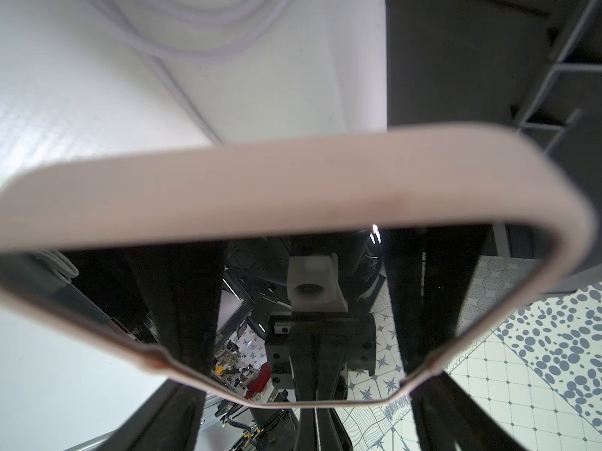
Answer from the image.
[request] Give the 3D distance separating the spot at pixel (x=514, y=272) and the spot at pixel (x=115, y=361).
[reply] I get 268 mm.
[request] Can you tell how far the spot at pixel (x=115, y=361) is from the camera?
[reply] It's 210 mm away.
[request] The spot at pixel (x=505, y=51) and the spot at pixel (x=11, y=397): which is further from the camera?
[reply] The farther one is the spot at pixel (x=11, y=397).
[request] Which has the lower depth value, the spot at pixel (x=415, y=15) or the spot at pixel (x=514, y=272)?
[reply] It looks like the spot at pixel (x=514, y=272) is nearer.
[request] The spot at pixel (x=476, y=71) or the spot at pixel (x=101, y=430): which one is farther away from the camera?
[reply] The spot at pixel (x=101, y=430), by depth.
